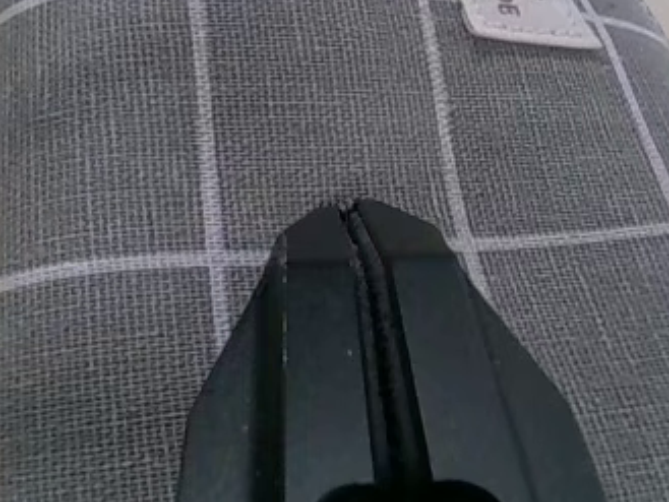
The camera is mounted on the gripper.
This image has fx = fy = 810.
depth check: the point at (29,350) vs the point at (570,171), which is farther
Answer:
point at (570,171)
How far is the point at (570,171) from the point at (238,326)? Answer in mm. Leave out the unit.
Answer:
64
I'd like the distance from the camera to the point at (167,309). Answer in mm. Leave out the unit.
Answer:
94
What's the distance to the point at (653,206) from the camera position? Answer in mm. Leave out the unit.
Answer:
118
Estimate how far from the lens the point at (487,246) is. Answer in mm. Leave out the unit.
Answer:
109
Could you figure out which of the point at (389,120) and the point at (238,326) is farther away?
Answer:
point at (389,120)
How far would I have to move to get from the point at (487,246) to the point at (29,350) in a straight line? Answer in mm. Leave out the unit.
Answer:
59
